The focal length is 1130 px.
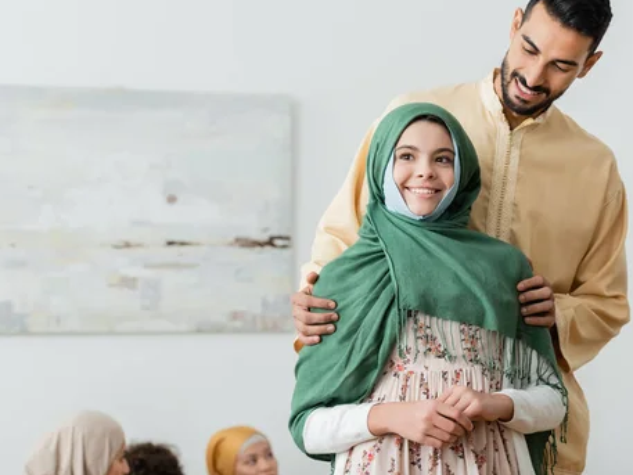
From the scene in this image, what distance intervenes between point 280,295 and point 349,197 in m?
2.21

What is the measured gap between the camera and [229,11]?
4.28 meters

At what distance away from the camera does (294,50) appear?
432 centimetres

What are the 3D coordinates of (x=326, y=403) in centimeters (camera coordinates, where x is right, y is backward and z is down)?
(2, -185, 27)

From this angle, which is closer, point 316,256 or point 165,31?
point 316,256

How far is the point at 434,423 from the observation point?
170 cm

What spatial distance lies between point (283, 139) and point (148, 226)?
0.61m

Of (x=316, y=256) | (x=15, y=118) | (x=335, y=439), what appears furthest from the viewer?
(x=15, y=118)

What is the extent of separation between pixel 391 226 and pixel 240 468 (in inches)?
90.3

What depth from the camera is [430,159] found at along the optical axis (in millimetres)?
1832

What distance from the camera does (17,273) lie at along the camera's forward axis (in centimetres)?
415

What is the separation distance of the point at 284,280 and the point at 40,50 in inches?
49.4

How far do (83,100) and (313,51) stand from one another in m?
0.89

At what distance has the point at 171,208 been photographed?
424 cm

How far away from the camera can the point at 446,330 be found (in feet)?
5.93

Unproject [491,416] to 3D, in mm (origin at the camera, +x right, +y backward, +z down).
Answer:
(266, -1724, 273)

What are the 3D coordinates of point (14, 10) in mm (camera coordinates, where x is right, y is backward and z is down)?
(-1124, -4176, -845)

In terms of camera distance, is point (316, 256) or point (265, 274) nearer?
point (316, 256)

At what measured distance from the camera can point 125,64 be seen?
4.23 metres

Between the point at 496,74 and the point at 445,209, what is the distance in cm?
40

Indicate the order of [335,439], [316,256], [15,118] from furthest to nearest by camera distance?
[15,118] > [316,256] > [335,439]

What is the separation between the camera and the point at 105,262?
4.19 meters

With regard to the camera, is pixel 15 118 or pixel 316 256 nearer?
pixel 316 256
